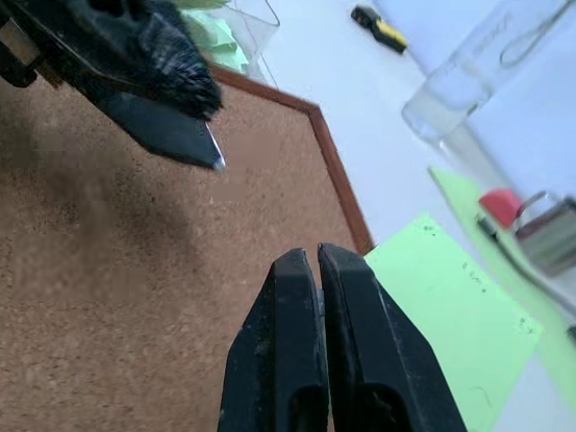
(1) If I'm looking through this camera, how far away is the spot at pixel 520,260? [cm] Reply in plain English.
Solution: The distance from the camera to the spot at pixel 520,260 is 46 cm.
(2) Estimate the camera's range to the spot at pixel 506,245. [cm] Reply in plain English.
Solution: The spot at pixel 506,245 sits 47 cm from the camera.
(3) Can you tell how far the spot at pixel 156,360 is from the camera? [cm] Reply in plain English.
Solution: The estimated depth of the spot at pixel 156,360 from the camera is 16 cm.
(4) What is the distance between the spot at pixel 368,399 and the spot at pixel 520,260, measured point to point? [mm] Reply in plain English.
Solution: The segment joining the spot at pixel 368,399 and the spot at pixel 520,260 has a length of 467 mm.
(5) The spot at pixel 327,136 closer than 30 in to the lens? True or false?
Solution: true
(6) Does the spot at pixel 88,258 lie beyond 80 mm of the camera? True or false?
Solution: true
